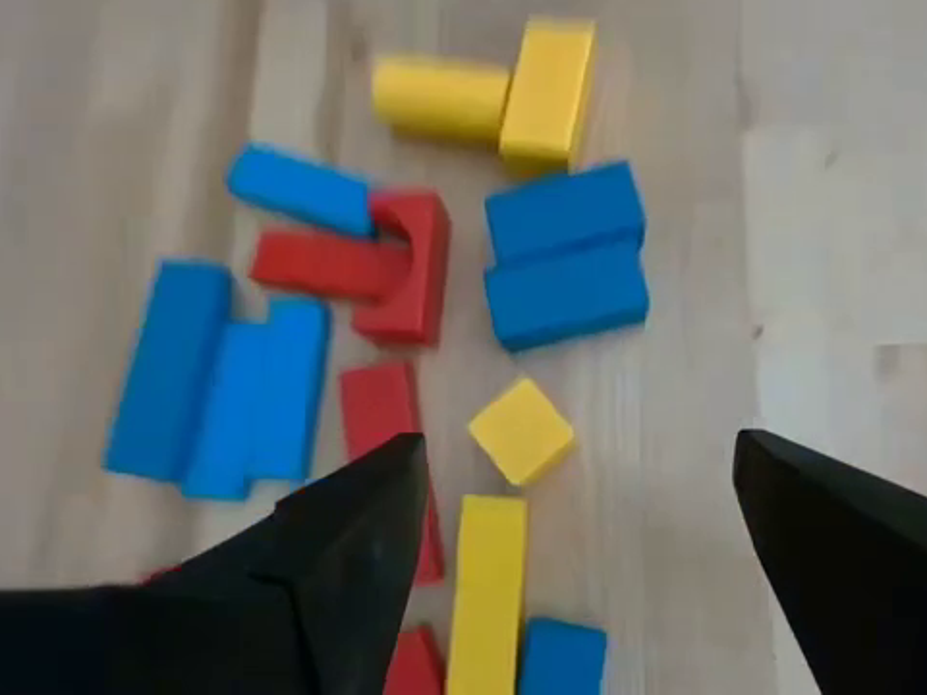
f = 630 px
[request] Tearing strips off a print of this image starting at its top, which of the yellow bar or the small yellow cube at pixel 522,429 is torn away first?
[reply] The small yellow cube.
[request] When a scanner sweeps this picture from top to bottom, does it reach the small yellow cube at pixel 522,429 earlier than the yellow bar?
[reply] Yes.
